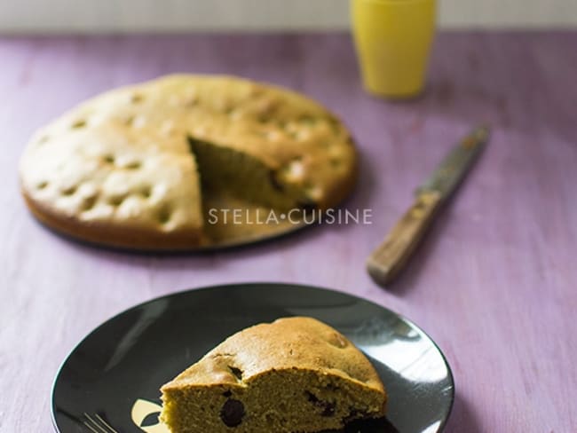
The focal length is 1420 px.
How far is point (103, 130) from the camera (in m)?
1.001
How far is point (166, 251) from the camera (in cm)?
92.7
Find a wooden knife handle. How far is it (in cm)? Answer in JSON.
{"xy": [403, 239], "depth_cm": 92.6}
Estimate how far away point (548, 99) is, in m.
1.142
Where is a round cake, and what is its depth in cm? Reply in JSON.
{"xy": [182, 160], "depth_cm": 96.8}
